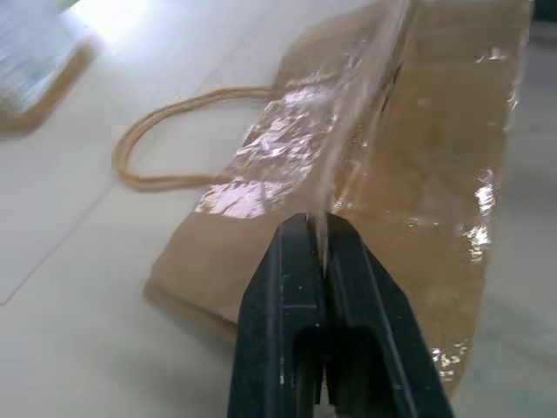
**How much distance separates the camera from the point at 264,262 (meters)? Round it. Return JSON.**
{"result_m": 0.07}

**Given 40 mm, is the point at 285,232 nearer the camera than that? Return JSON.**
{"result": false}

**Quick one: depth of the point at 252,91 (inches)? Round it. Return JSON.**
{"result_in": 8}

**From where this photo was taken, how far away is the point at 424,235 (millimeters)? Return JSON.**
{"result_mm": 105}

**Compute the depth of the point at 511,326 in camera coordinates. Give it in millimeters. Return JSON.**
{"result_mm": 90}

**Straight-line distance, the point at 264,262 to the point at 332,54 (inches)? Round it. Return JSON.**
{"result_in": 6}

